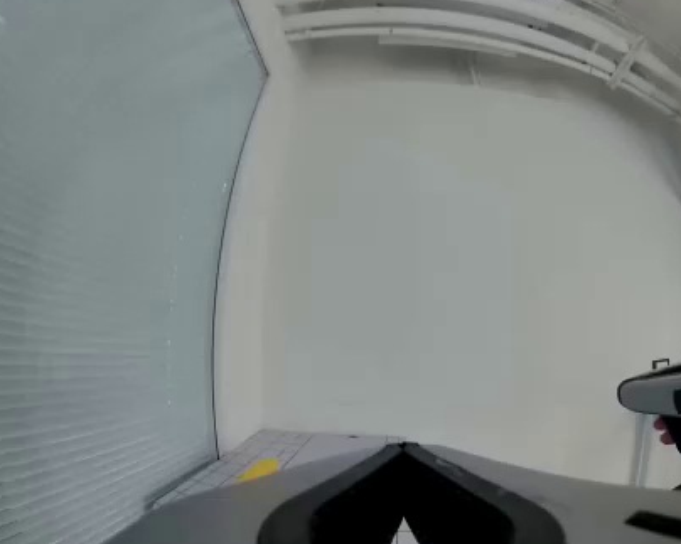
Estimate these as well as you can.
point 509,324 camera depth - 828 mm
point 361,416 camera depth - 857 mm
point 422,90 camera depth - 1260 mm
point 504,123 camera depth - 1099 mm
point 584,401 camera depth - 650 mm
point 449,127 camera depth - 1148 mm
